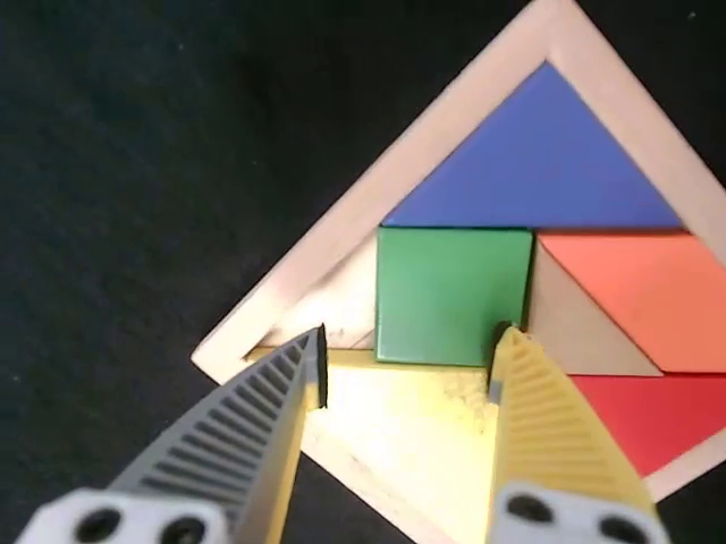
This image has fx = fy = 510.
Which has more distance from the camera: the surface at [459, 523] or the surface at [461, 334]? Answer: The surface at [459, 523] is further away.
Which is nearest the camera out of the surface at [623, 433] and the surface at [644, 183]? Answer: The closer one is the surface at [644, 183].
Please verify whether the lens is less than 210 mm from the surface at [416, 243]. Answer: yes
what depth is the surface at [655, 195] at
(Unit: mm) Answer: About 111 mm.
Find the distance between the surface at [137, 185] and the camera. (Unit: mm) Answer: Around 122 mm.
